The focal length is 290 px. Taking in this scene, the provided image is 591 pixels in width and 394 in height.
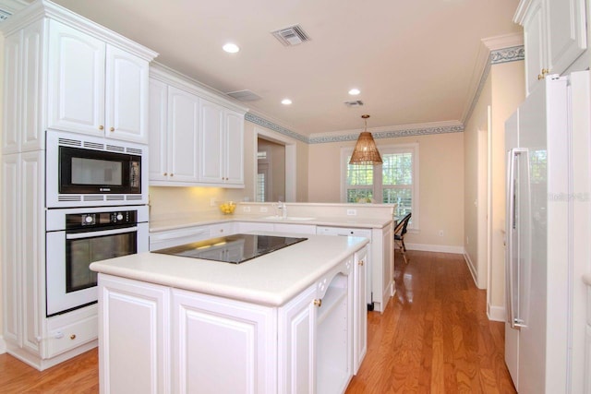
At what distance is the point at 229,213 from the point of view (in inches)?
167

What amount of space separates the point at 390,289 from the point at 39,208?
127 inches

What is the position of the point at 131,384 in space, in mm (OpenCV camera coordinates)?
(-717, 820, 1288)

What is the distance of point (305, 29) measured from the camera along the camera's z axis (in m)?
2.46

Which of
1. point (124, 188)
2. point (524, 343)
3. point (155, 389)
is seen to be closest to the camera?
point (155, 389)

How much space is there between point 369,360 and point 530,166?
1.58 m

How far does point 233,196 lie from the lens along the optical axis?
4.46 meters

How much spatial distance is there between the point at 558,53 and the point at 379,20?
1.29 metres

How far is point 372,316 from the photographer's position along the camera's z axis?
285 cm

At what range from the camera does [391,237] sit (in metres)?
3.32

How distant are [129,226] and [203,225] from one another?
951 mm

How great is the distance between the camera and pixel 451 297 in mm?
3291

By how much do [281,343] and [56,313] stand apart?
1855 mm

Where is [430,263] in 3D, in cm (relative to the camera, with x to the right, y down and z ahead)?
(223, 109, 485)

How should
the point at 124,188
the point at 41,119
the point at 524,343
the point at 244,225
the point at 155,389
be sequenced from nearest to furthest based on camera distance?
the point at 155,389 → the point at 524,343 → the point at 41,119 → the point at 124,188 → the point at 244,225

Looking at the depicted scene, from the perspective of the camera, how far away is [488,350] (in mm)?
2191

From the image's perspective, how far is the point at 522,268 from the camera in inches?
58.9

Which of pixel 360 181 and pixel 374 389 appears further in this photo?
pixel 360 181

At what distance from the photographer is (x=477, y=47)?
277 centimetres

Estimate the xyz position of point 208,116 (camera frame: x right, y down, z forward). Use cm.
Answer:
(-106, -97, 357)

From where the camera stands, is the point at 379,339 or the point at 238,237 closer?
the point at 238,237

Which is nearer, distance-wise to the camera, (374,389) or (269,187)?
(374,389)

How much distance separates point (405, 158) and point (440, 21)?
12.8 ft
